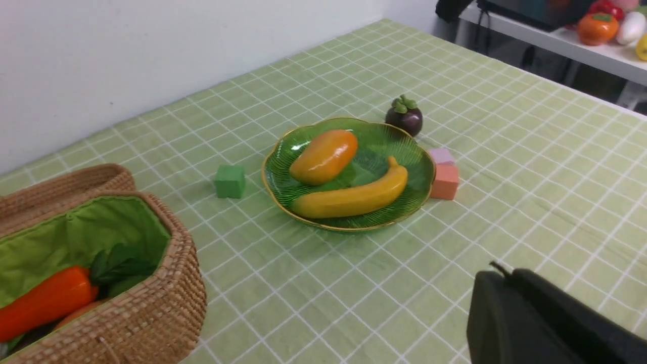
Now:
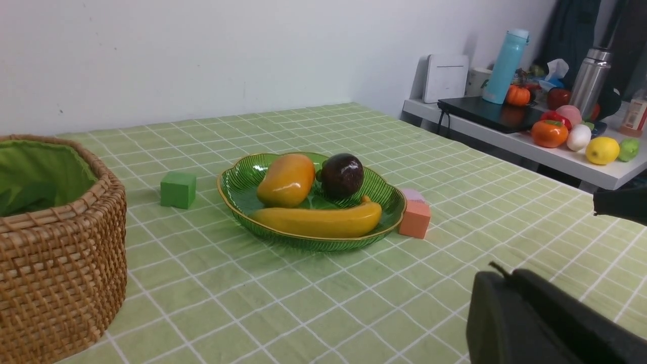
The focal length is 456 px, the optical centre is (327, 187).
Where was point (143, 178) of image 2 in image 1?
[198, 167]
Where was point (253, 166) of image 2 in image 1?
[292, 146]
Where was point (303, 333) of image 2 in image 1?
[350, 319]
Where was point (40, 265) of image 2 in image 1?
[145, 323]
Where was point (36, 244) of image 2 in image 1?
[139, 313]
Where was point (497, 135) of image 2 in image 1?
[539, 35]
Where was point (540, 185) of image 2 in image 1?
[577, 107]
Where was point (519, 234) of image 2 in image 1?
[548, 179]
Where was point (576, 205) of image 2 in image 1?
[612, 130]
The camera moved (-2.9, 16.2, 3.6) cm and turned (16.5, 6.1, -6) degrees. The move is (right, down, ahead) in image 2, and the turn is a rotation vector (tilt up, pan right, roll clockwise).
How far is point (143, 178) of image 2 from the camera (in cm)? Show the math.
Same point in image 1: (198, 167)
Lens distortion: small
Without the rotation = (198, 167) rotated by (-16.5, -6.1, 6) degrees = (135, 285)
Shift in y = 285 - 178 = 107 px
Pixels from centre = 285 - 187 = 98 px
Depth = (focal length * move down - pixels from centre * move ahead) / shift = (456 * 16.2 - 98 * 3.6) / 107 = (7387.2 - 352.8) / 107 = 7034.4 / 107 = 65.7 cm
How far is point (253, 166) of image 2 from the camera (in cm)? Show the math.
Same point in image 1: (292, 146)
Lens distortion: small
Without the rotation = (292, 146) rotated by (-16.5, -6.1, 6) degrees = (239, 273)
Shift in y = 273 - 166 = 107 px
Pixels from centre = 273 - 187 = 86 px
Depth = (focal length * move down - pixels from centre * move ahead) / shift = (456 * 16.2 - 86 * 3.6) / 107 = (7387.2 - 309.6) / 107 = 7077.6 / 107 = 66.1 cm
